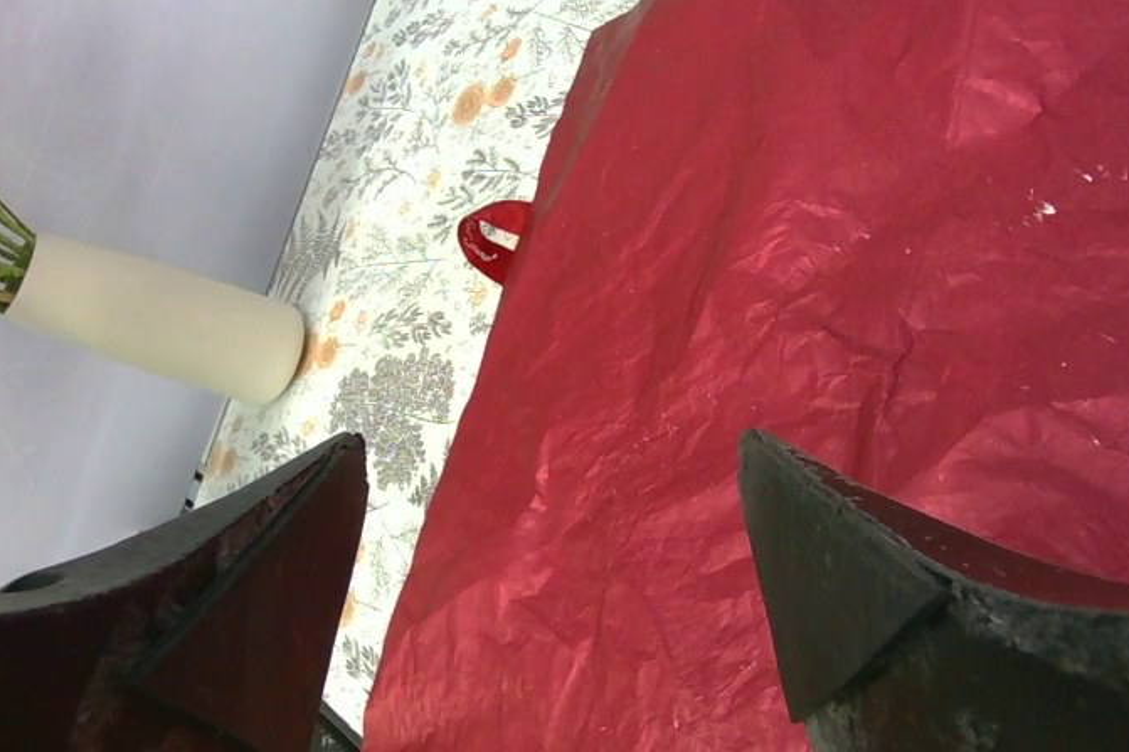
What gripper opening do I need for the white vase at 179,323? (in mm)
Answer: approx. 83 mm
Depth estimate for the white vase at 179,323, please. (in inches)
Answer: approx. 22.8 in
